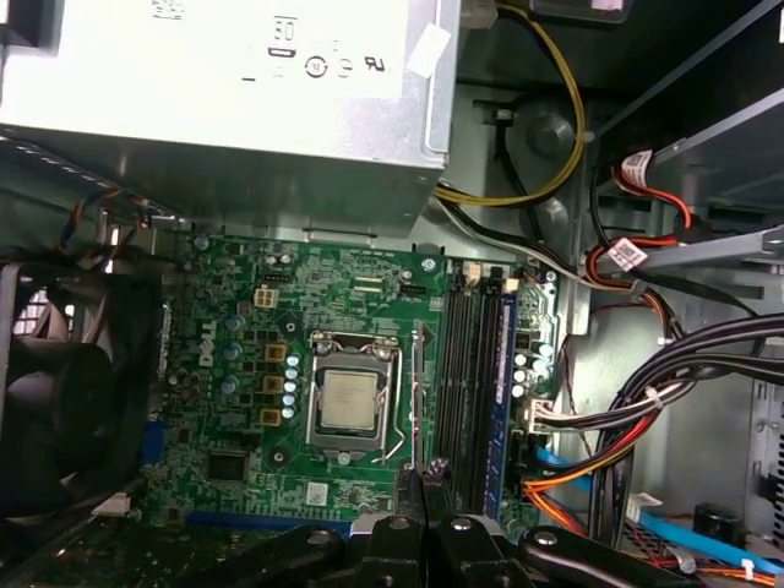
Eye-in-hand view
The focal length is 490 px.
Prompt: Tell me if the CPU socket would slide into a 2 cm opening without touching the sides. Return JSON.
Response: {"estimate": false}

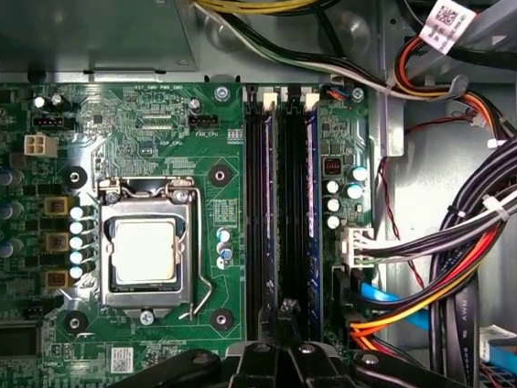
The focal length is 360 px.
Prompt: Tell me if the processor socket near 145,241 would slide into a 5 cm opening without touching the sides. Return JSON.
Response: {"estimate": true}

